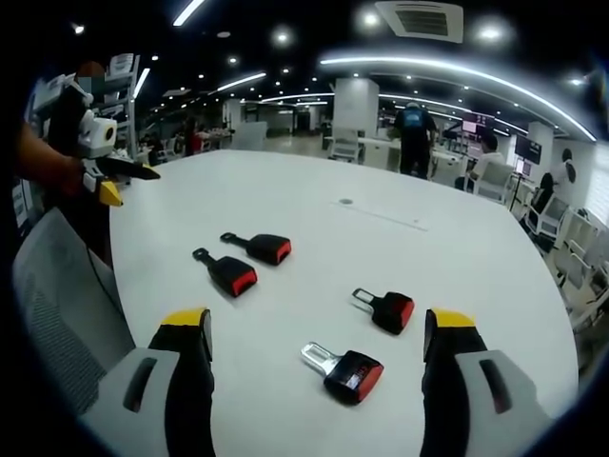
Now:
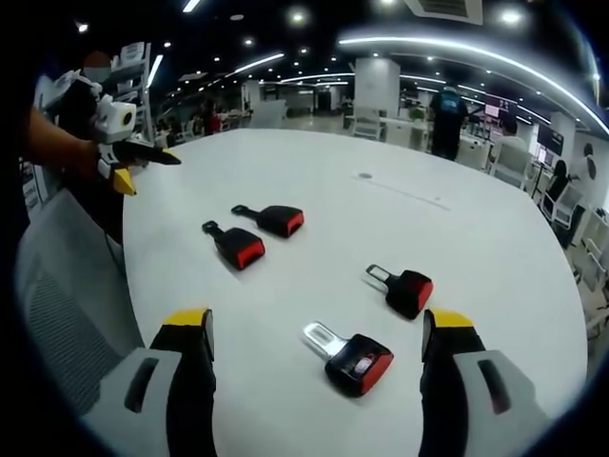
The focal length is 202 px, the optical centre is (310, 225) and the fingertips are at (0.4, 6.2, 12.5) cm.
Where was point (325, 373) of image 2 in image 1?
[324, 386]
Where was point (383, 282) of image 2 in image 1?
[368, 304]
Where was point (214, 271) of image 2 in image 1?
[209, 298]
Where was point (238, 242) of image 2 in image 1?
[232, 271]
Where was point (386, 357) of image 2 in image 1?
[377, 369]
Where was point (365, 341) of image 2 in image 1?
[358, 356]
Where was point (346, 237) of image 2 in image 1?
[332, 263]
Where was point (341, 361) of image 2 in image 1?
[338, 374]
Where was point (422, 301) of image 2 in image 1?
[405, 318]
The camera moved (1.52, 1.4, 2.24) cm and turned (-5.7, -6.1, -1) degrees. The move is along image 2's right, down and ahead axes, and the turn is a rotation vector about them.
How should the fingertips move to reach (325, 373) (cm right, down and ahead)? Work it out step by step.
In image 1: (324, 386)
Lens distortion: too large to triangulate
Depth ≈ 15.5 cm
Right of the camera ≈ 1.5 cm
Down from the camera ≈ 14.3 cm
From the fingertips = (right, down, depth) - fingertips = (1.5, 14.3, 15.5) - (0.4, 6.2, 12.5) = (1.1, 8.1, 3.0) cm
Between the fingers? no
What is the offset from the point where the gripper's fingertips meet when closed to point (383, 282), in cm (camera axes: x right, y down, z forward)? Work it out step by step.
In image 1: (368, 304)
Lens distortion: small
With the camera's turn undone = (368, 304) rotated by (5.7, 6.1, 1) degrees = (388, 285)
Parallax in x = 388 - 383 = 5 px, too small to triangulate
Depth ≈ 24.2 cm
Right of the camera ≈ 9.4 cm
Down from the camera ≈ 7.4 cm
From the fingertips = (right, down, depth) - fingertips = (9.4, 7.4, 24.2) - (0.4, 6.2, 12.5) = (9.0, 1.2, 11.7) cm
Between the fingers? no
